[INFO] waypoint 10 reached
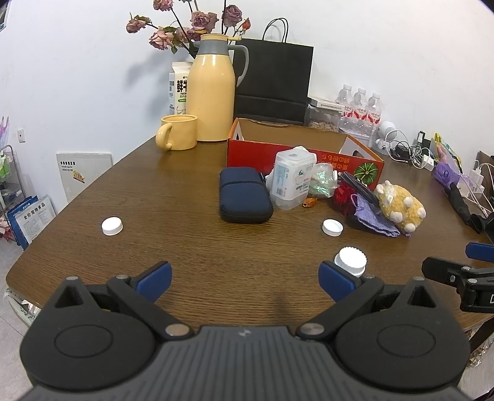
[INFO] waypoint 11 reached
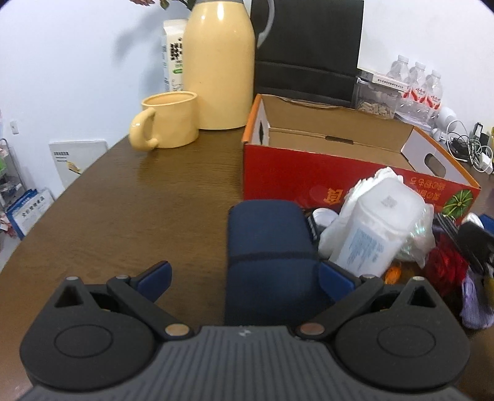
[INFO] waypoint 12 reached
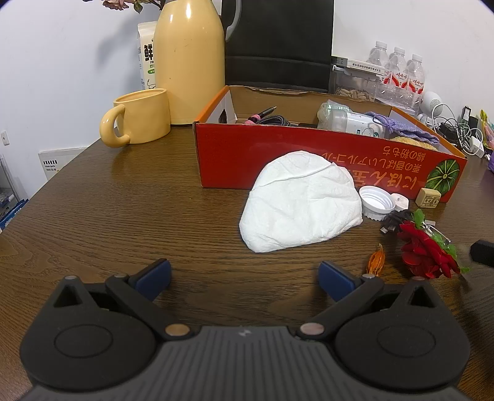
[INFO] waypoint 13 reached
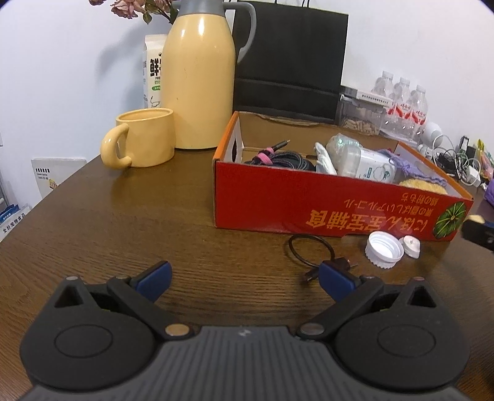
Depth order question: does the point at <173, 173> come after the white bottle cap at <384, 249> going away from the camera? Yes.
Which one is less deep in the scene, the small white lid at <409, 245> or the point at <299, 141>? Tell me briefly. The small white lid at <409, 245>, by the look of it.
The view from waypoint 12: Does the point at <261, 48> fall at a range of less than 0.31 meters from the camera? No.
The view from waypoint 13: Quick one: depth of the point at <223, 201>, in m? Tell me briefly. Depth: 0.203 meters.
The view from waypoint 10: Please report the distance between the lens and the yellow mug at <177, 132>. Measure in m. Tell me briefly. I'd estimate 0.526 meters.
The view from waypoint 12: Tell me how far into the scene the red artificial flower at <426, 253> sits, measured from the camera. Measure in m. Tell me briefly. Approximately 0.122 meters.
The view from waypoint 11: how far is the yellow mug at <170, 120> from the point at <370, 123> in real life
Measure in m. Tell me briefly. Approximately 0.360 meters.
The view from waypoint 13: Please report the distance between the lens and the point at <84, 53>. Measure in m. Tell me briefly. About 0.503 meters from the camera.
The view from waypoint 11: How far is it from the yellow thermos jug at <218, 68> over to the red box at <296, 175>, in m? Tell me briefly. Around 0.260 meters, point to point.
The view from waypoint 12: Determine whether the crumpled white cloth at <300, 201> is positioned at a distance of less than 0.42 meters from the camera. Yes.
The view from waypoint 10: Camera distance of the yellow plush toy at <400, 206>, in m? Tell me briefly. About 0.286 meters from the camera.
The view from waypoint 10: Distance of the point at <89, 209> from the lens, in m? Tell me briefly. 0.307 meters or so.
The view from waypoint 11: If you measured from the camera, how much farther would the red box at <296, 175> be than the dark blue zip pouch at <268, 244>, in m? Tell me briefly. Around 0.045 meters, I think.
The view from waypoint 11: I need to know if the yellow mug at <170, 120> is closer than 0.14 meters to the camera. No.
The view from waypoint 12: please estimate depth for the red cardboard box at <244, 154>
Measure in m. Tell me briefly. About 0.207 meters.
